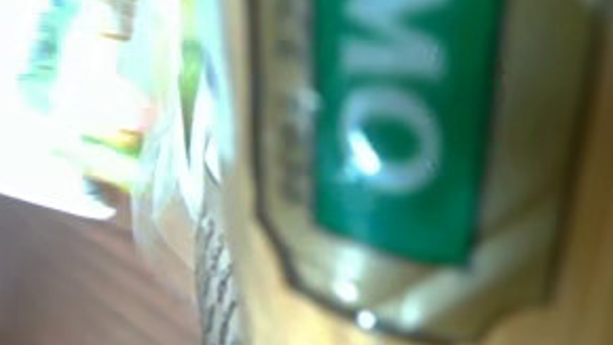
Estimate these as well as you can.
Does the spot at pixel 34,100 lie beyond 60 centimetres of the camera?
no
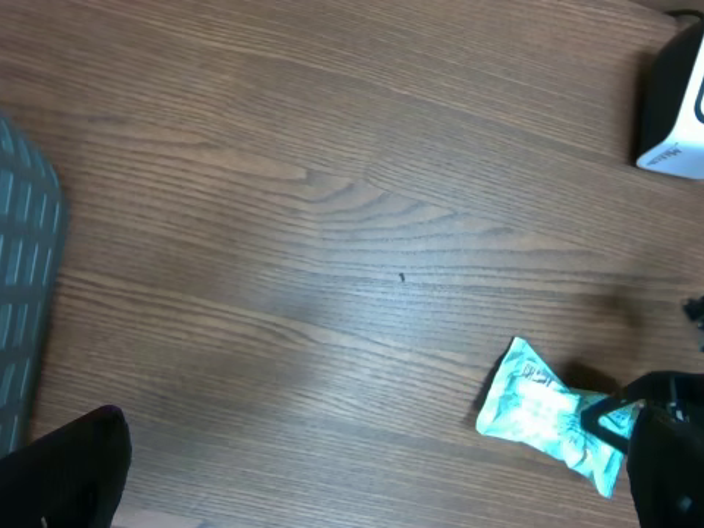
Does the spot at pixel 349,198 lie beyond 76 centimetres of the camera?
no
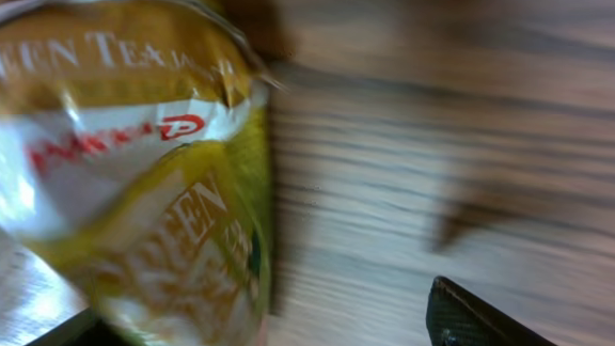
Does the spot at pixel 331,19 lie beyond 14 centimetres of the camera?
no
